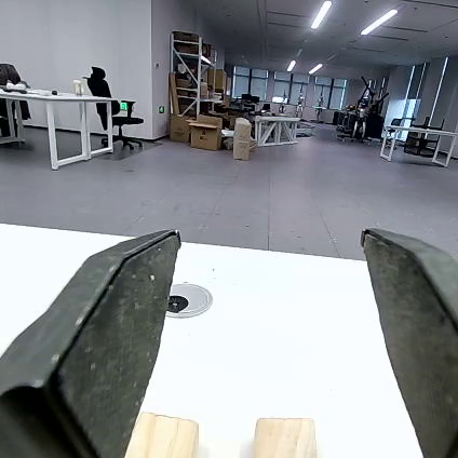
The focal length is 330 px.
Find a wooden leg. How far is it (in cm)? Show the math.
Location: (280, 436)
Endpoints: (254, 438), (314, 438)
Apparent size = 314 − 254 = 60 px
Real size ≈ 3.6 cm
Distance from the camera = focal length × real size / apparent size = 330 × 3.6 / 60 = 19.8 cm
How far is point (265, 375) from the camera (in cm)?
26.0
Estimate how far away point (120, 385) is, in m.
0.07
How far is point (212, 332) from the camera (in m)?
0.30
